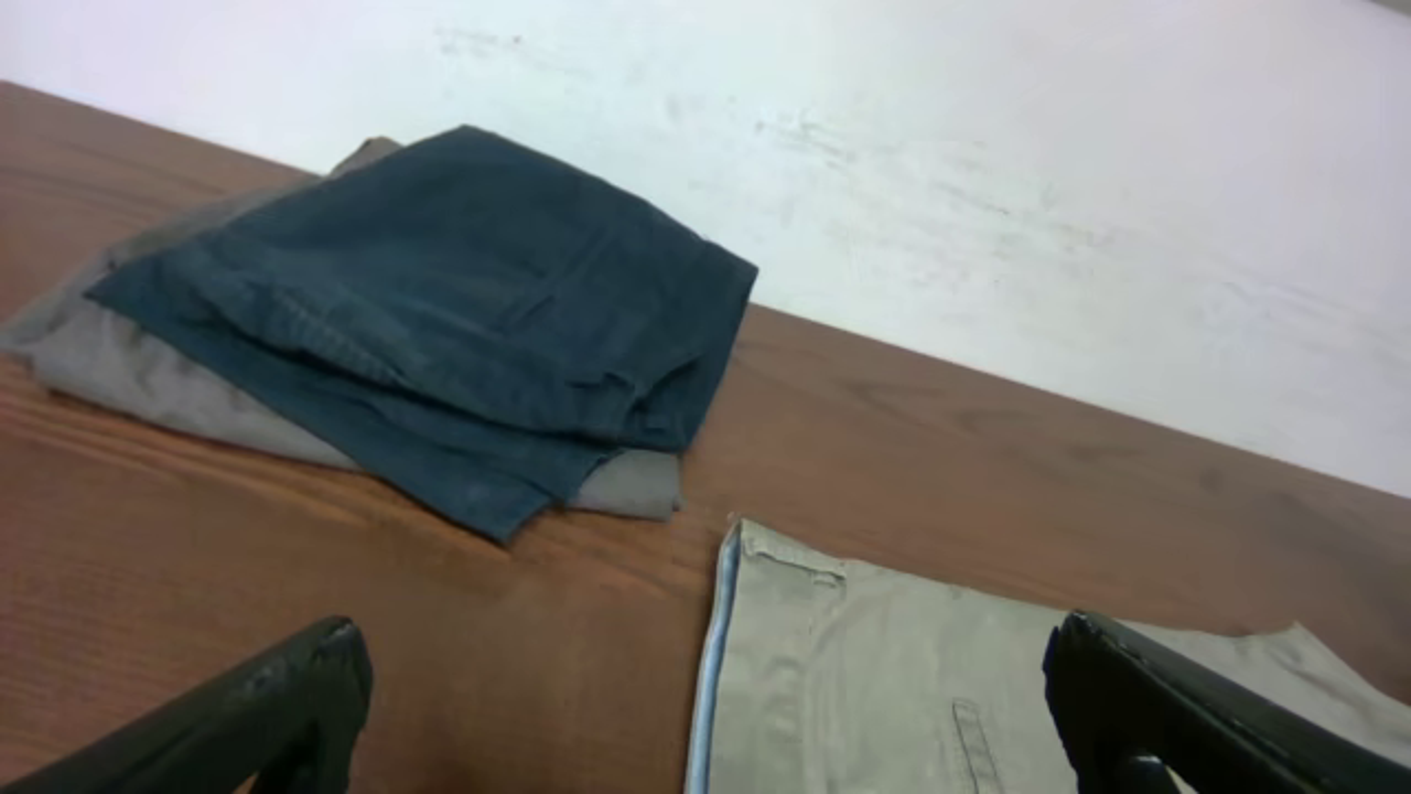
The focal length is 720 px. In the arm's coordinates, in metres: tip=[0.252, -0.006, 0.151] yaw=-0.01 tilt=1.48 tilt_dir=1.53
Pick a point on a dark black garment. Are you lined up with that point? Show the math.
Dark black garment: at (464, 307)
Spot straight below the gripper: below the picture
Gap right in the picture ≈ -0.100 m
Gap up in the picture ≈ 0.298 m
Picture right, in the arm's axes = (cos(yaw), sin(yaw)) = (cos(-0.01), sin(-0.01)) = (1.000, -0.010)
Picture up, in the arm's axes = (-sin(yaw), cos(yaw)) = (0.010, 1.000)
Move = gap right × picture right + gap up × picture up = -0.100 × (1.000, -0.010) + 0.298 × (0.010, 1.000) = (-0.097, 0.299) m
Goal = tip + move = (0.252, -0.006) + (-0.097, 0.299) = (0.155, 0.293) m
Length of the move = √((-0.097)² + 0.299²) = 0.314 m
Lined up (within 0.02 m)? 0.314 ≥ 0.02, so no
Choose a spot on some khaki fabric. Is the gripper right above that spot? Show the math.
Khaki fabric: at (878, 687)
Spot straight below the gripper: below the picture
Gap right in the picture ≈ 0.134 m
Gap up in the picture ≈ 0.137 m
Picture right, in the arm's axes = (cos(yaw), sin(yaw)) = (cos(-0.01), sin(-0.01)) = (1.000, -0.010)
Picture up, in the arm's axes = (-sin(yaw), cos(yaw)) = (0.010, 1.000)
Move = gap right × picture right + gap up × picture up = 0.134 × (1.000, -0.010) + 0.137 × (0.010, 1.000) = (0.135, 0.136) m
Goal = tip + move = (0.252, -0.006) + (0.135, 0.136) = (0.387, 0.130) m
Length of the move = √(0.135² + 0.136²) = 0.192 m
Lined up (within 0.02 m)? 0.192 ≥ 0.02, so no
